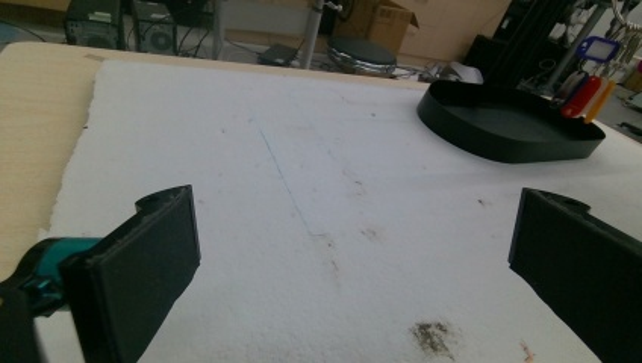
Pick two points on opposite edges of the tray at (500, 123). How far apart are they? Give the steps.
True span ~ 23.5 cm
Edges: (420, 103), (595, 147)
Apparent span = sqrt((595 - 420)**2 + (147 - 103)**2) = 180 px
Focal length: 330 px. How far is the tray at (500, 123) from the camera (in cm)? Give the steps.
Distance from the camera = focal length * true span / apparent span = 330 * 23.5 / 180 = 43.1 cm
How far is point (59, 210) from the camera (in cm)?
17.6
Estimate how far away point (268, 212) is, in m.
0.215
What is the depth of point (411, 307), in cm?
18.1
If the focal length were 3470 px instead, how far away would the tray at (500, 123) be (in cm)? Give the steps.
Distance from the camera = focal length * true span / apparent span = 3470 * 23.5 / 180 = 453.0 cm
